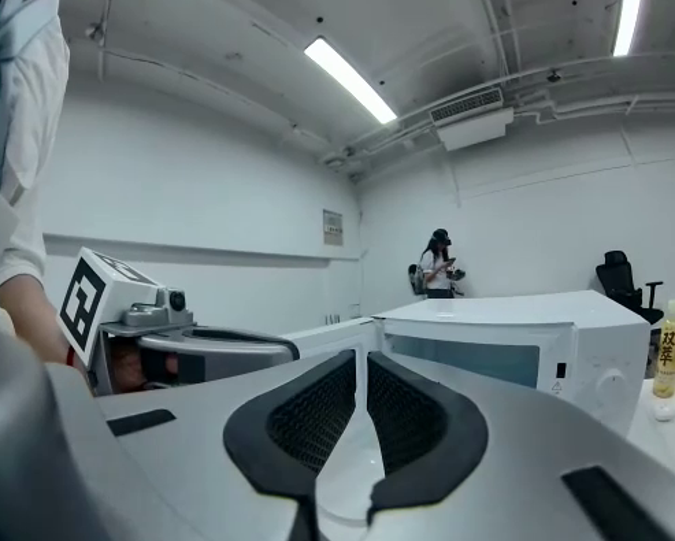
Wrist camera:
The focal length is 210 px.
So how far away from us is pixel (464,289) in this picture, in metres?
2.568 m
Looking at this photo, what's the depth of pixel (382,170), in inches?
129.6 in
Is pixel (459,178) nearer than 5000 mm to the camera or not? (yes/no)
yes
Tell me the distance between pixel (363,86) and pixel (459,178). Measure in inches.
76.0 in
